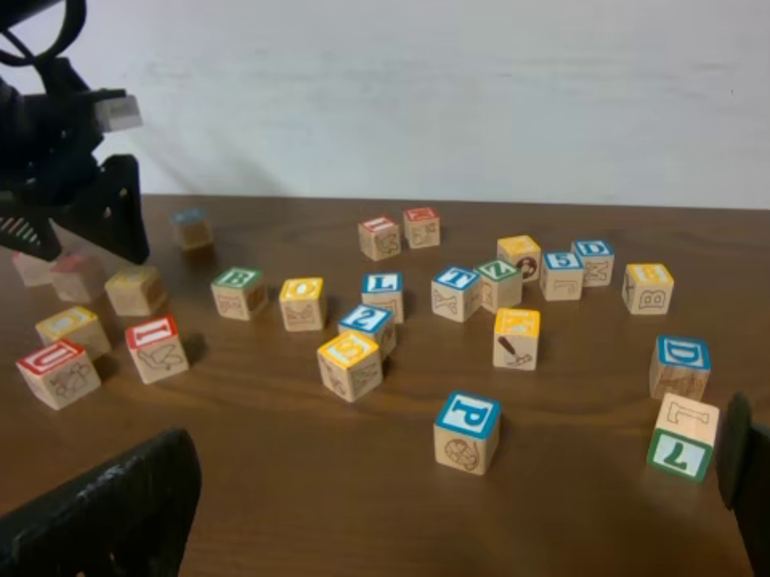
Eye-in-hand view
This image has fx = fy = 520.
If y grows downward from the top of the photo, does the block at (x=466, y=430) have a smaller y than the plain cube at (x=151, y=337)?
Answer: No
If the image is read out row by row starting from the top, is the block at (x=466, y=430) reached before the plain cube at (x=151, y=337)?
Answer: No
Which half of a non-mirrored copy of this photo contains the plain cube at (x=151, y=337), left or right?
Answer: Left
